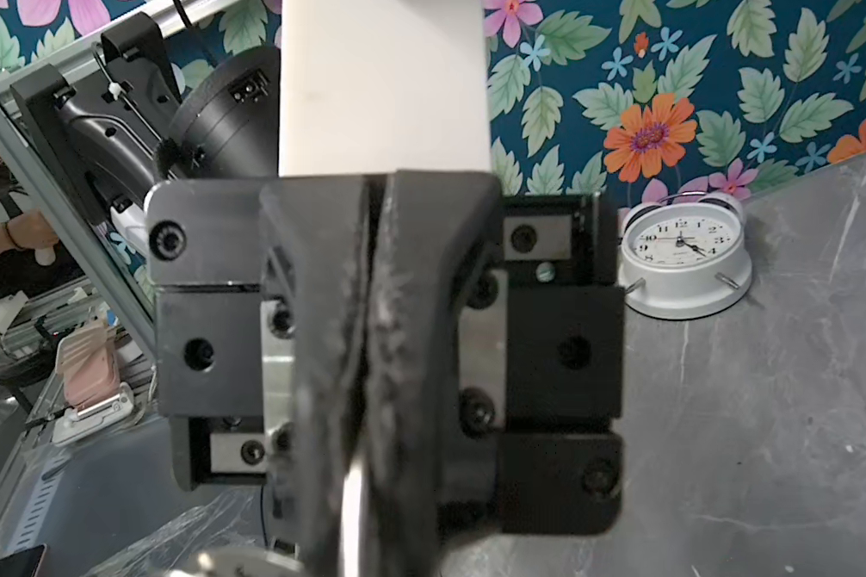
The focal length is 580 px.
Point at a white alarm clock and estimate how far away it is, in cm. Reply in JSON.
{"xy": [683, 261], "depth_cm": 54.0}
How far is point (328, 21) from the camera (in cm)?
12.3
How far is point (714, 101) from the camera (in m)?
0.654
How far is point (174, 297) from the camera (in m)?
0.126
